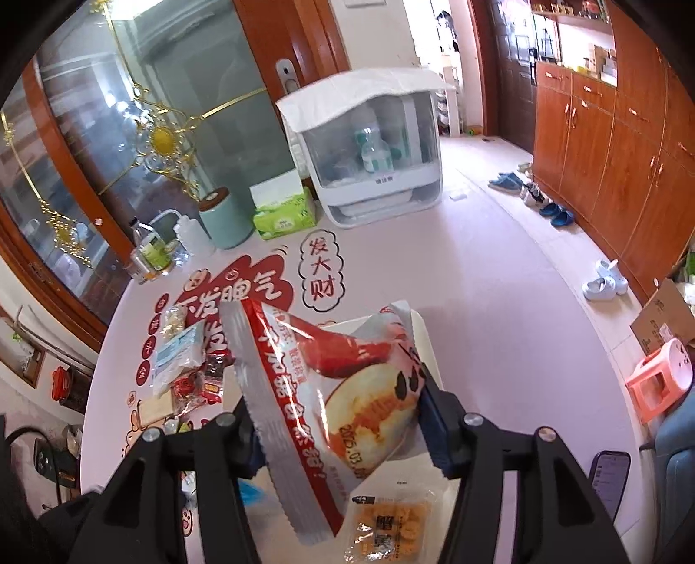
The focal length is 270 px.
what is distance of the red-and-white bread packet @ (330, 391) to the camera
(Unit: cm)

8.4 cm

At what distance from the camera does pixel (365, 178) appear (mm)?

444 mm

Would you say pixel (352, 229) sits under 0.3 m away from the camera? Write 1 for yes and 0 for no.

0

